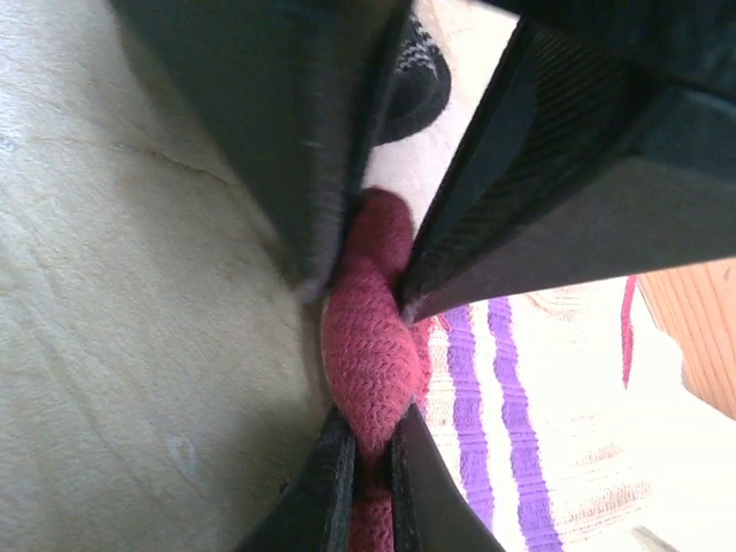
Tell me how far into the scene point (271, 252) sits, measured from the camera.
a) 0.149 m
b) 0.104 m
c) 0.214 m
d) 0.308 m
b
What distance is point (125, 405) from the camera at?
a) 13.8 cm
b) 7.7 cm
b
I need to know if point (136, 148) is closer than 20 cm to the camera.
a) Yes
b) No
a
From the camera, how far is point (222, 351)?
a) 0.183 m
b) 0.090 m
b
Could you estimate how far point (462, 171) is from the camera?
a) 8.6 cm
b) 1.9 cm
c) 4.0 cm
a
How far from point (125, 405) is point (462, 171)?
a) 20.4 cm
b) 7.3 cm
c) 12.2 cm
b
